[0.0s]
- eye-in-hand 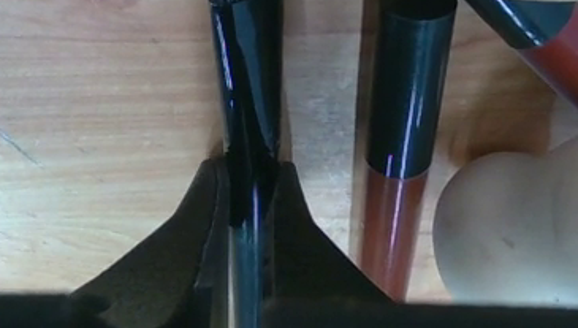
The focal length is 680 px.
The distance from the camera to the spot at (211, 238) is 10 centimetres.
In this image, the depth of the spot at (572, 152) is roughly 12 centimetres.
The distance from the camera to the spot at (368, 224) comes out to 15 centimetres.
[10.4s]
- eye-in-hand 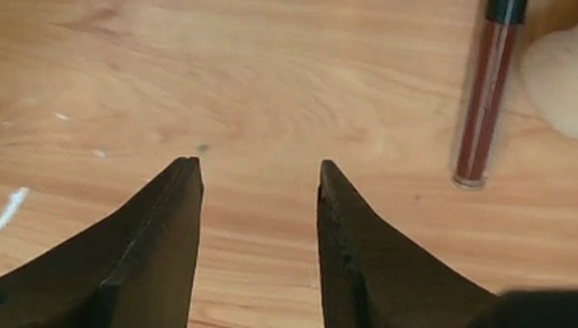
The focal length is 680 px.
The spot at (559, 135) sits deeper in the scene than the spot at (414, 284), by 18 centimetres.
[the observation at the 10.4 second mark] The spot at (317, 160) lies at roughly 28 centimetres from the camera.
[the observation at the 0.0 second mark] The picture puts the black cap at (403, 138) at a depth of 13 centimetres.
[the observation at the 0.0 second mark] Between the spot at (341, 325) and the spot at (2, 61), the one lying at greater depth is the spot at (2, 61).
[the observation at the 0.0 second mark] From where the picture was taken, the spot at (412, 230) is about 15 centimetres away.
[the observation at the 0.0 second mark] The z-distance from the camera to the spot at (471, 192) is 14 centimetres.
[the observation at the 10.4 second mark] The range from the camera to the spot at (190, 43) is 26 centimetres.
